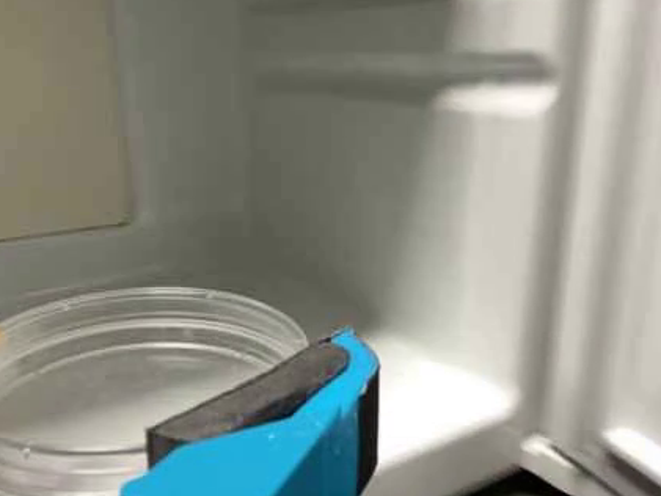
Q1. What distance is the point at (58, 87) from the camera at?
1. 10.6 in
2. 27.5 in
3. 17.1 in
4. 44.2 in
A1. 3.

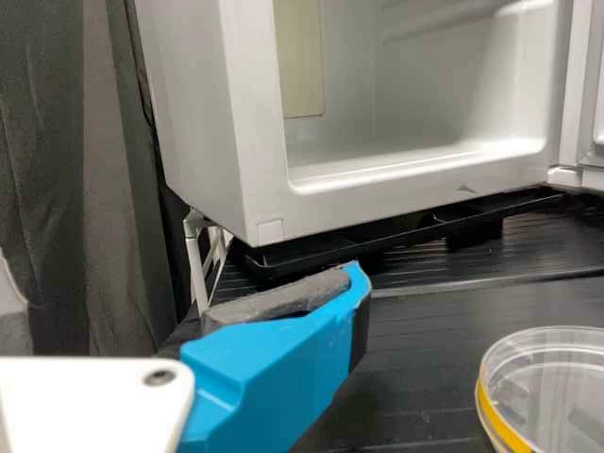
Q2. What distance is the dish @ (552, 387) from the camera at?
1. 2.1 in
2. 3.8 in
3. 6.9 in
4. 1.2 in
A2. 3.

